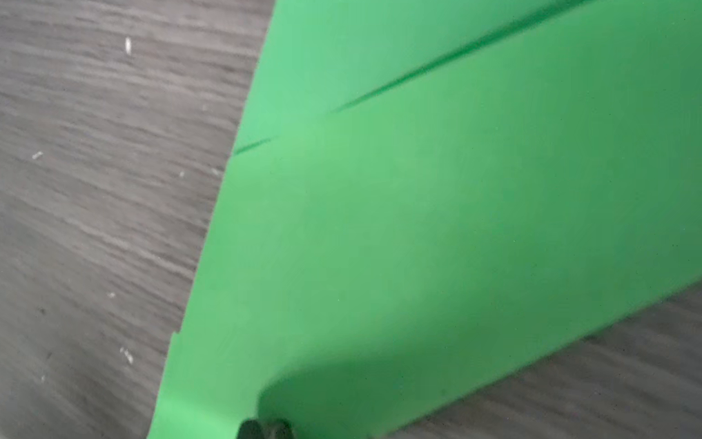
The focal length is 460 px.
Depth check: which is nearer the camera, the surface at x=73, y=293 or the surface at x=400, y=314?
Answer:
That would be the surface at x=400, y=314.
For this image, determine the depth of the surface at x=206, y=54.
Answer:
That's 8.3 cm.
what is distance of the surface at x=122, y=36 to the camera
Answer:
Roughly 8.9 cm from the viewpoint.
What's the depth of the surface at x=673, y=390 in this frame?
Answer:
It's roughly 7.2 cm from the lens.
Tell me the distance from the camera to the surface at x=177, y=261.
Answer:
The camera is 9.8 cm from the surface at x=177, y=261.
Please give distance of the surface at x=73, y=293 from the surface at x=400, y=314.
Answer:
Estimated: 8.6 cm.
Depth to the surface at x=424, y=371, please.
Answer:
Depth: 8.3 cm.
